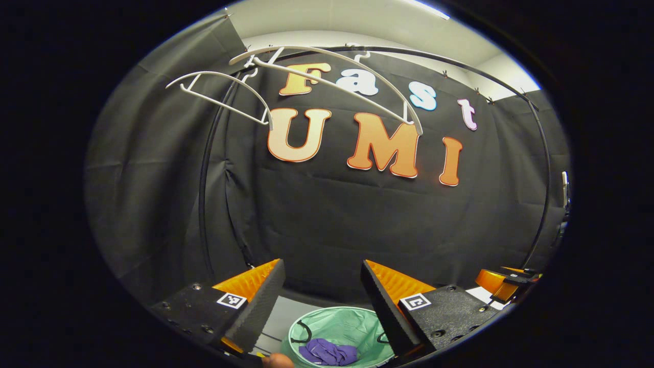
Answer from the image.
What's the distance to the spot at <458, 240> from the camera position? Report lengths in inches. 24.1 inches
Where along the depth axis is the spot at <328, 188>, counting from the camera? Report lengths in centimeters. 74.0 centimeters
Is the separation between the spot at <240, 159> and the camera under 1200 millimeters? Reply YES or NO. YES
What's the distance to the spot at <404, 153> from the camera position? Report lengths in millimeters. 683 millimeters
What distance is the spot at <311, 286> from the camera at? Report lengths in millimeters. 837 millimeters
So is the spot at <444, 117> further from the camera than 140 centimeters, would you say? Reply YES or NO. NO
